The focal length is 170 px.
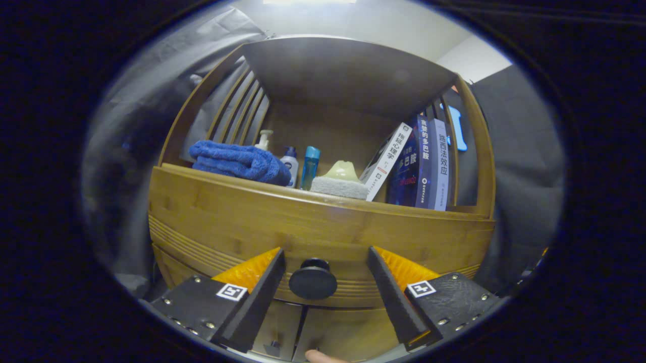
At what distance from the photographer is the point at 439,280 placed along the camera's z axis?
0.216ft

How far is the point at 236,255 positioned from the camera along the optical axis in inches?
5.69

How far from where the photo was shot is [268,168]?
0.234 meters

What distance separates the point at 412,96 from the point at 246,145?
1.781ft

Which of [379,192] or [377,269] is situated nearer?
[377,269]

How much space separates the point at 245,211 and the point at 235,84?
1.252 feet

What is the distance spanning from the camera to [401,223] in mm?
152

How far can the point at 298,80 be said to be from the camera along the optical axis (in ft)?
1.318

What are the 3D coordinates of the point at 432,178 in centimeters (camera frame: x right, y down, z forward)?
(24.2, -2.6, 32.1)

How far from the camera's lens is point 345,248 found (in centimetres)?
15.0

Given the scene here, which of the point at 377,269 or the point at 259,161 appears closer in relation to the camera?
the point at 377,269

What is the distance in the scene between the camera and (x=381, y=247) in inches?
5.94

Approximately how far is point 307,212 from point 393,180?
0.388 meters

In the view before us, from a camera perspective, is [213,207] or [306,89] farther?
[306,89]

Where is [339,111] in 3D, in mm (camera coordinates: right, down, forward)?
(50, -329, 554)

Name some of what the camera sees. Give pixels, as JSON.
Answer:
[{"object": "round black drawer knob", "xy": [313, 278]}]

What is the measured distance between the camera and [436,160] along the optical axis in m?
0.315

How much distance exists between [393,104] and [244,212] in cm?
56.1
